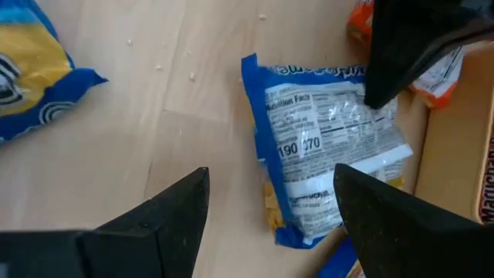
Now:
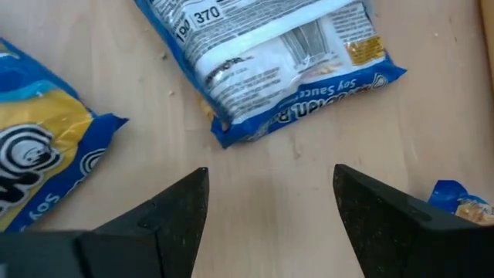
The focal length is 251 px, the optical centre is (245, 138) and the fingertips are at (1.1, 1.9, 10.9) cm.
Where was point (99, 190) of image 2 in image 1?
[55, 142]
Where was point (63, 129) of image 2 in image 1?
[34, 69]
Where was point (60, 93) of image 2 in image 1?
[41, 28]
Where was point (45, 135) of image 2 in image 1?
[11, 70]
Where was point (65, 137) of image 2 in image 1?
[34, 79]
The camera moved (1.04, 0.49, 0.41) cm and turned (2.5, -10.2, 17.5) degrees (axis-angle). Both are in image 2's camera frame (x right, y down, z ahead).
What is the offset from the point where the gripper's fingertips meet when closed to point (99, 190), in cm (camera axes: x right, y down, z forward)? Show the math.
Match in image 1: (55, 142)
Lens distortion: small
With the camera's turn undone = (55, 142) rotated by (-2.5, 10.2, -17.5) degrees = (126, 197)
Shift in x = 126 - 99 = 27 px
Pixels from centre = 126 - 245 = -119 px
Depth = (focal length · move right - pixels from centre · move ahead) / shift = (251 · 1.04 - (-119) · 0.41) / 27 = (261.04 - (-48.79)) / 27 = 309.83 / 27 = 11.5 cm
Right of the camera = (x - centre x) · depth / focal length = (99 - 245) · 11.5 / 251 = -6.7 cm
Down from the camera = (y - centre y) · depth / focal length = (190 - 138) · 11.5 / 251 = 2.4 cm
From the fingertips = (right, down, depth) - fingertips = (-6.7, 2.4, 11.5) - (1.1, 1.9, 10.9) = (-7.8, 0.5, 0.6) cm
Between the fingers? no
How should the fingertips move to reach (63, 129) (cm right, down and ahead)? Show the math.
Match in image 1: (34, 69)
Lens distortion: small
With the camera's turn undone = (34, 69) rotated by (-2.5, 10.2, -17.5) degrees = (94, 140)
Shift in x = 94 - 63 = 31 px
Pixels from centre = 94 - 245 = -151 px
Depth = (focal length · move right - pixels from centre · move ahead) / shift = (251 · 1.04 - (-151) · 0.41) / 31 = (261.04 - (-61.91)) / 31 = 322.95 / 31 = 10.4 cm
Right of the camera = (x - centre x) · depth / focal length = (63 - 245) · 10.4 / 251 = -7.5 cm
Down from the camera = (y - centre y) · depth / focal length = (129 - 138) · 10.4 / 251 = -0.4 cm
From the fingertips = (right, down, depth) - fingertips = (-7.5, -0.4, 10.4) - (1.1, 1.9, 10.9) = (-8.6, -2.3, -0.5) cm
Between the fingers? no
